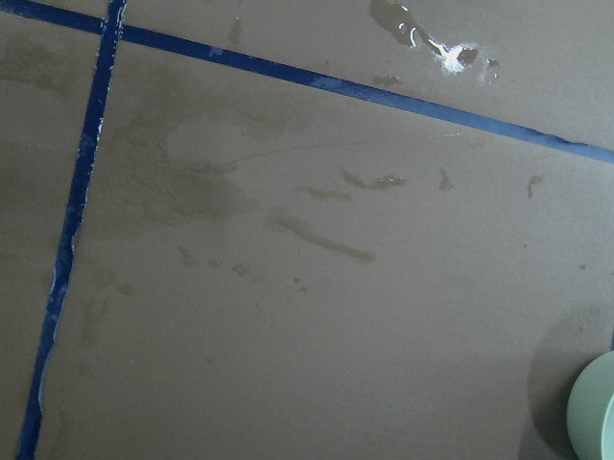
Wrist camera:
Of the two, the surface at x=150, y=253 and the surface at x=567, y=241, the one nearest the camera is the surface at x=150, y=253.
distance from the surface at x=567, y=241 to the surface at x=150, y=253 is roughly 29.9 cm
From where the picture was taken, the surface at x=542, y=396 is about 33.1 cm away.
A string stretched from the surface at x=570, y=135 to the surface at x=542, y=396 would measure 19.7 cm.
Measured point to point, the surface at x=550, y=252 and the surface at x=533, y=425 are 12.9 cm apart.
The surface at x=570, y=135 has a depth from the camera of 33.7 cm.
The surface at x=533, y=425 has a depth from the camera of 32.9 cm.
